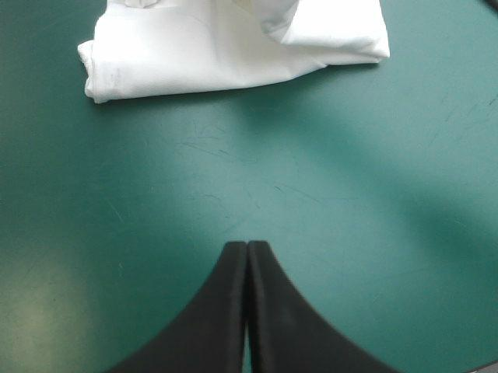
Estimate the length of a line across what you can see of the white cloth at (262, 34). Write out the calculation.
Actual size ≈ 28.7 cm
Edge pixels: (79, 54), (383, 21)
Size in pixels = √((383 − 79)² + (54 − 21)²) = 306 px
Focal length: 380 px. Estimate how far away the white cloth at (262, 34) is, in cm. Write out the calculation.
Distance from the camera = focal length × actual size / size in pixels = 380 × 28.7 / 306 = 35.6 cm
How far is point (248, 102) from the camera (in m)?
0.359
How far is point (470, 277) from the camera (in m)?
0.348
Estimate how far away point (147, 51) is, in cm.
34.5
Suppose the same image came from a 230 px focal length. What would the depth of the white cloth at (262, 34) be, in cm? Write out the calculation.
Distance from the camera = focal length × actual size / size in pixels = 230 × 28.7 / 306 = 21.6 cm
